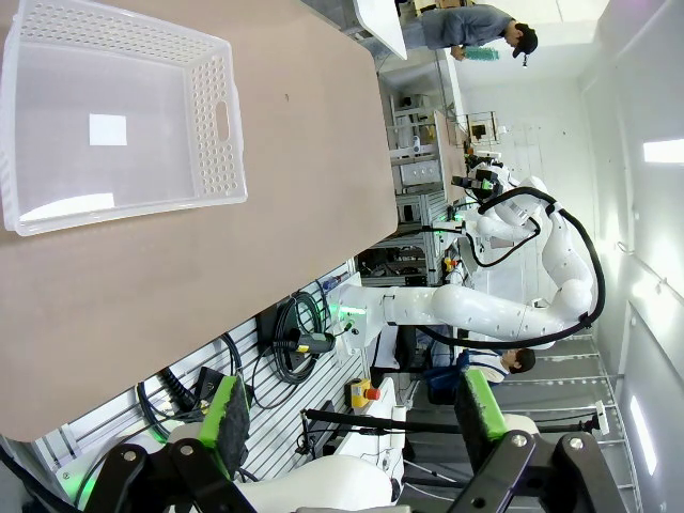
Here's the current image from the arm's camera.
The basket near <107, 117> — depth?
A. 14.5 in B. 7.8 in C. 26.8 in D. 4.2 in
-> A. 14.5 in
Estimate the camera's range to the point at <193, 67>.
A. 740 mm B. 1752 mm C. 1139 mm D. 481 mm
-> D. 481 mm
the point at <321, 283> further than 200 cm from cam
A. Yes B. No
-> B. No
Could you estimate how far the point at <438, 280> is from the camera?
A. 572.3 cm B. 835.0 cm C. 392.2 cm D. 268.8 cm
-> D. 268.8 cm
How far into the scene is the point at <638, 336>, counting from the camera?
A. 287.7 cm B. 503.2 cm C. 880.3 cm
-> A. 287.7 cm
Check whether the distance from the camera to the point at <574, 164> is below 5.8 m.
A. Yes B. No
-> A. Yes
